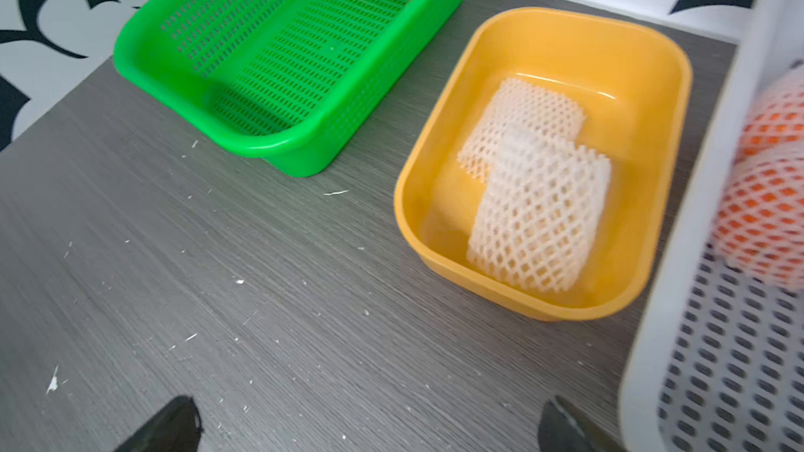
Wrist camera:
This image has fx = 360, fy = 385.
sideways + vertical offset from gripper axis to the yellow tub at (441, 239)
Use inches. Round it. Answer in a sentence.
Shift 2 in right and 3 in down.

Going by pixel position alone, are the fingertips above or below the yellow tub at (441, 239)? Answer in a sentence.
The fingertips appear below the yellow tub at (441, 239) in the camera image.

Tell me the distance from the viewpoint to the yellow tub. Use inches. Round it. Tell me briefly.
Looks like 12 in.

